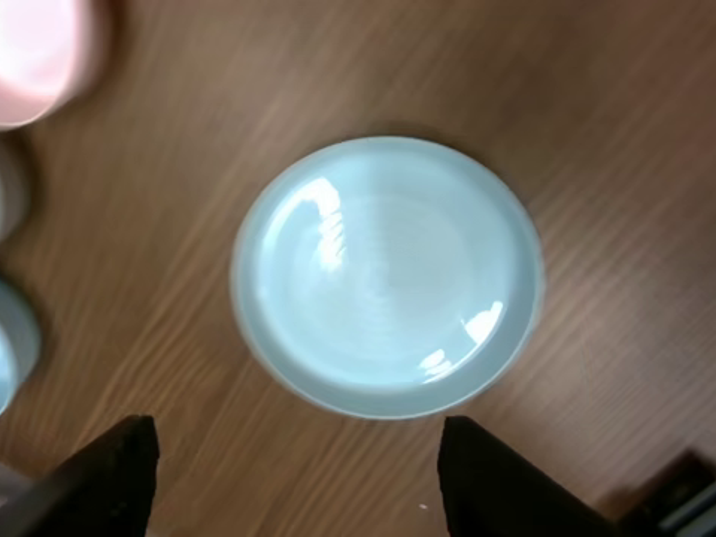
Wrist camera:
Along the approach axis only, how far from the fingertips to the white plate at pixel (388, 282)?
0.208 m more.
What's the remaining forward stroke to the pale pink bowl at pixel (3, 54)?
The pale pink bowl at pixel (3, 54) is 0.261 m ahead.
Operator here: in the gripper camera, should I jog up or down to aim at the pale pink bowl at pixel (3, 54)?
Shift up, then it points at the pale pink bowl at pixel (3, 54).
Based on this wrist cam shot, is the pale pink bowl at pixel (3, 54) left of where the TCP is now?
yep
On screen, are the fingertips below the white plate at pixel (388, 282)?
Yep.
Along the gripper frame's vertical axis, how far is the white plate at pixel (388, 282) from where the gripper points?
The up/down move of the end effector in its own frame that lines it up with the white plate at pixel (388, 282) is 0.068 m down.
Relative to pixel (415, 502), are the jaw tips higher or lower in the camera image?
The jaw tips are higher in the camera image.
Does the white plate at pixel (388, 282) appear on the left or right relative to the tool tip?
The answer is right.
